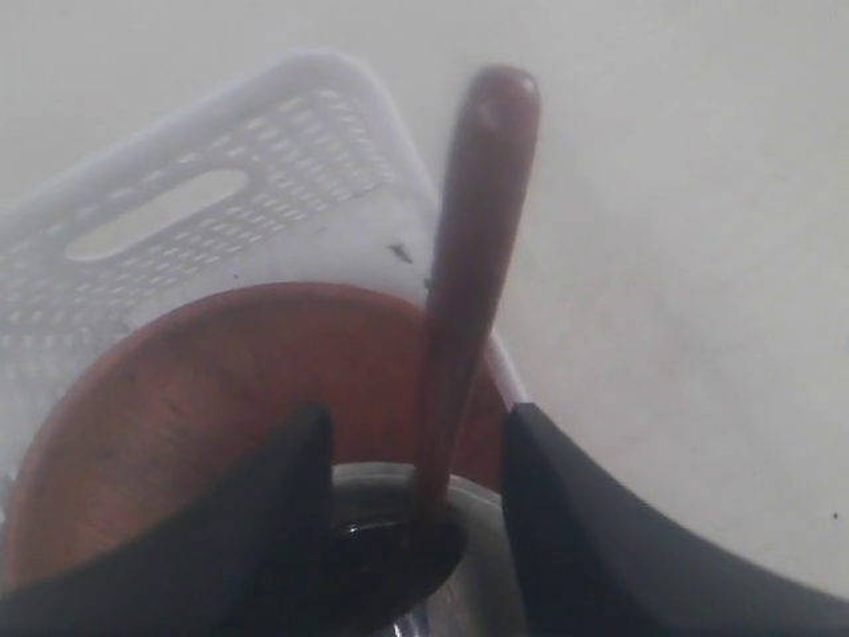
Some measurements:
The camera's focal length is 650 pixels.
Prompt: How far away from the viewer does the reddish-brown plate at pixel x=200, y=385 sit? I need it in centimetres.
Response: Roughly 18.5 centimetres from the viewpoint.

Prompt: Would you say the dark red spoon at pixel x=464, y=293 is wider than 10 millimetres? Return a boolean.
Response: True

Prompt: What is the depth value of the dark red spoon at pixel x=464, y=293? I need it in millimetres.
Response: The camera is 217 millimetres from the dark red spoon at pixel x=464, y=293.

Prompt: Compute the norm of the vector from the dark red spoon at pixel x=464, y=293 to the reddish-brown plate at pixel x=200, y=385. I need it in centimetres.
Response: That's roughly 8.7 centimetres.

